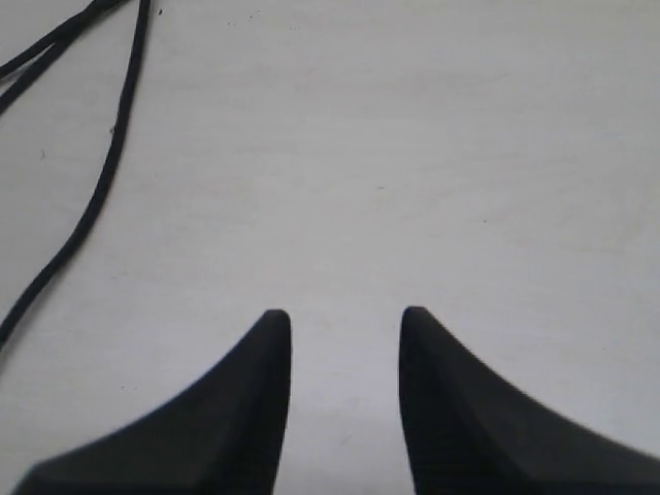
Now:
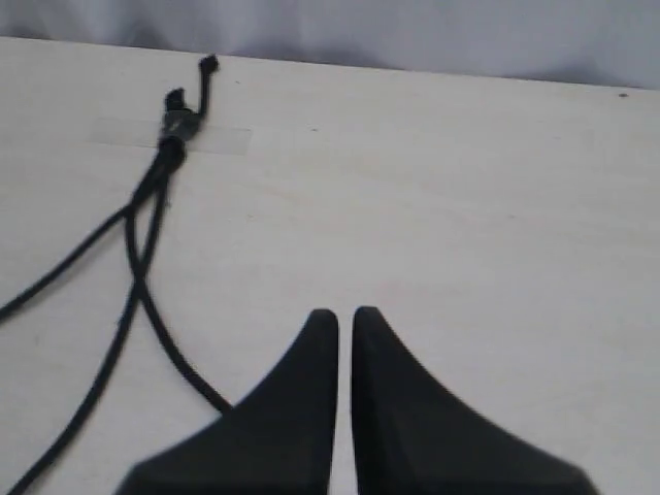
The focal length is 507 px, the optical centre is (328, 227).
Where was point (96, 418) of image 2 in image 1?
[108, 220]
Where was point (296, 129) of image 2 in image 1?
out of view
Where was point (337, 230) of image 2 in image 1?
[352, 24]
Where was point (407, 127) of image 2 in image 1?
out of view
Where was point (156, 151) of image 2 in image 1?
out of view
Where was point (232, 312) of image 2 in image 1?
[241, 115]
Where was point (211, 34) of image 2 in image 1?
out of view
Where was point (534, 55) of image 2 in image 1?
out of view
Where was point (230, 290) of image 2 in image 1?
[237, 93]
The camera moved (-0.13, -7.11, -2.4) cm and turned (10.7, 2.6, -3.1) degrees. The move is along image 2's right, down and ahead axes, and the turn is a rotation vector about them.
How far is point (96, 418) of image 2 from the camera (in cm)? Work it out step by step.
Same point in image 1: (108, 220)
Lens distortion: small
Without the rotation = (108, 220) rotated by (-10.7, -2.6, 3.1) degrees = (75, 303)
Disparity in y = 303 − 418 = -115 px
Pixels from centre = 303 − 227 = 76 px
Depth = (focal length × move down − pixels from centre × move ahead) / disparity = (507 × (-7.11) − 76 × (-2.4)) / (-115) = (-3604.77 − (-182.4)) / (-115) = -3422.37 / (-115) = 29.8 cm
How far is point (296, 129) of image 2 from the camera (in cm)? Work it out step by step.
Same point in image 1: out of view, so can't triangulate
Estimated depth ≈ 44.8 cm
